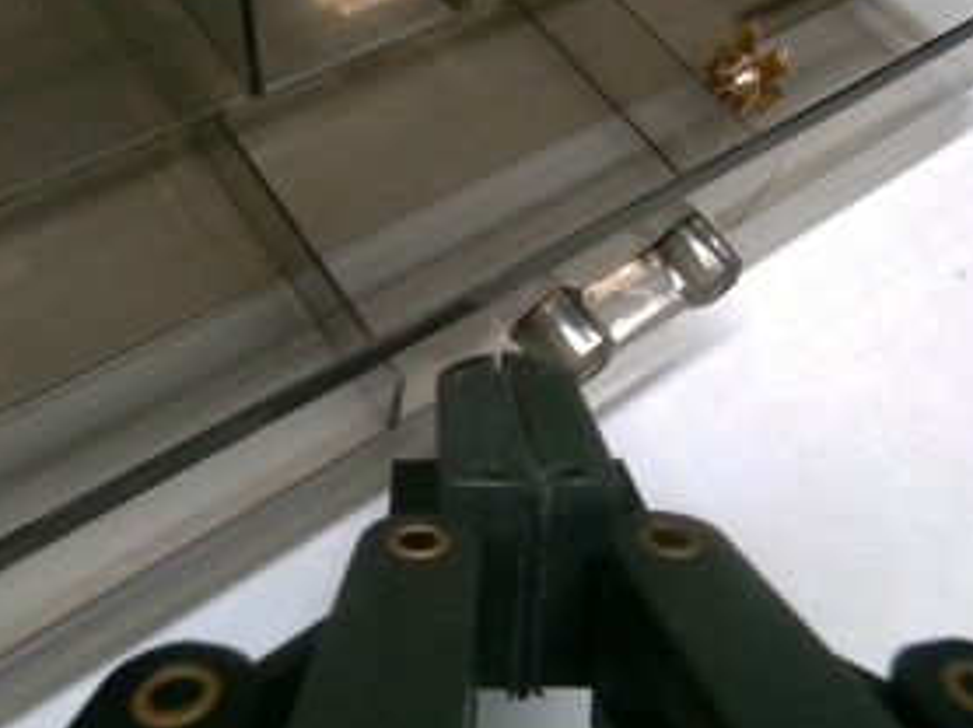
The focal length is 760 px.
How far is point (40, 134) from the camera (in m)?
0.132
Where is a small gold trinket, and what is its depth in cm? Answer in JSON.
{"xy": [743, 75], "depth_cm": 14.8}
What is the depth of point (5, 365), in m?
0.112
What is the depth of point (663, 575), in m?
0.064
